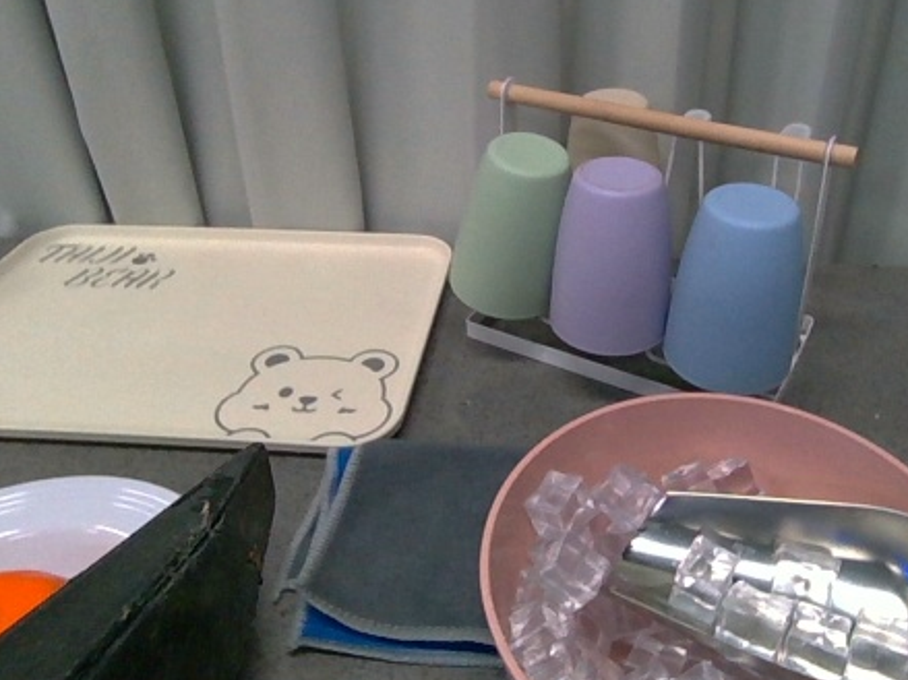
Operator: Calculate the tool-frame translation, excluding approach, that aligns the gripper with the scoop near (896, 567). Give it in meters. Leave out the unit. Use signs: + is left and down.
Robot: (-0.133, 0.183)
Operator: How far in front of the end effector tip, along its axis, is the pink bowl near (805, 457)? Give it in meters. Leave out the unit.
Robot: 0.222
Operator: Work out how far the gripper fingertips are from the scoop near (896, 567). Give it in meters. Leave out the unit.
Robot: 0.268
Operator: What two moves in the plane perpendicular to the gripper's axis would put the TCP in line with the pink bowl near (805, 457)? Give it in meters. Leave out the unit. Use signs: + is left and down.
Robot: (-0.123, 0.199)
